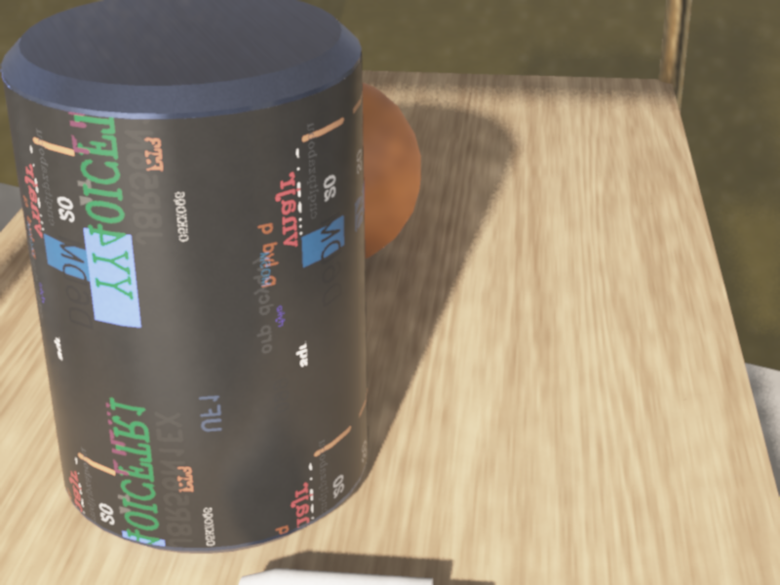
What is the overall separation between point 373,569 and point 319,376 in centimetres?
4.5

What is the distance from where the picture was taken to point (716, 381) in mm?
356

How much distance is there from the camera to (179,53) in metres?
0.258

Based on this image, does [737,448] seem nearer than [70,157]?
No

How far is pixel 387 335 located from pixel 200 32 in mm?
133

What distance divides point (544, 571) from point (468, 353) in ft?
0.310

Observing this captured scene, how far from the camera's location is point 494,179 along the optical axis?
1.572ft

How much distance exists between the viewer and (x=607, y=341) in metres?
0.375

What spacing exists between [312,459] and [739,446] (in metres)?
0.113

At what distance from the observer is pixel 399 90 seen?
56.7 cm

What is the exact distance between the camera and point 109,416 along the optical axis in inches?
10.83

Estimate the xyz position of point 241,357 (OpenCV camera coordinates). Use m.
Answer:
(-0.030, 0.013, 0.266)

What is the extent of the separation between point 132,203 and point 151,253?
0.42 inches

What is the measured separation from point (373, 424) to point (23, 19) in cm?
390.8

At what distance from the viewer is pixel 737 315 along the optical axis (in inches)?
91.73

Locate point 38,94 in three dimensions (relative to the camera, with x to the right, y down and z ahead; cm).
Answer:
(-6.7, -3.8, 24.7)

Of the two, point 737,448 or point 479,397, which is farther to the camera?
point 479,397

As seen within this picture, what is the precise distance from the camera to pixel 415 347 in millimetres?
373

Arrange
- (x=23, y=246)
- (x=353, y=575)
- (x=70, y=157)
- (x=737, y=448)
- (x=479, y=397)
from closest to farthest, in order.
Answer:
(x=70, y=157)
(x=353, y=575)
(x=737, y=448)
(x=479, y=397)
(x=23, y=246)

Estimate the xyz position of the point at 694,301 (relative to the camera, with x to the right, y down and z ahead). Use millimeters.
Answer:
(93, 3, 396)

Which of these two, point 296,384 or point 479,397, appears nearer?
point 296,384

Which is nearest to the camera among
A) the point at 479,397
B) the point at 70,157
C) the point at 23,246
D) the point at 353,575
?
the point at 70,157

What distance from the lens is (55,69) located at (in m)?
0.249
